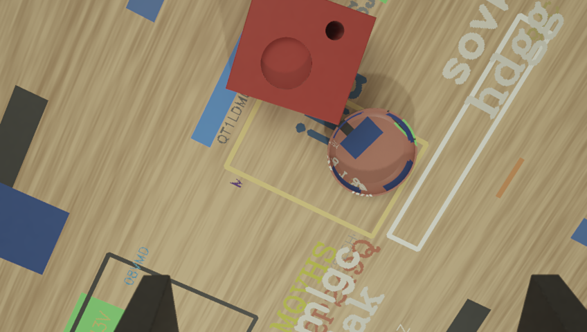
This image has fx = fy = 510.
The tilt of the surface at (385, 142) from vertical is 90 deg.
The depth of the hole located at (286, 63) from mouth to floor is 4 mm.
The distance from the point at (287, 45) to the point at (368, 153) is 107 mm.
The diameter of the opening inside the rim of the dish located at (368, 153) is 58 mm.
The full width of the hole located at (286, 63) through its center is 28 mm.
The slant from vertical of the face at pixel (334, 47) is 90 deg.
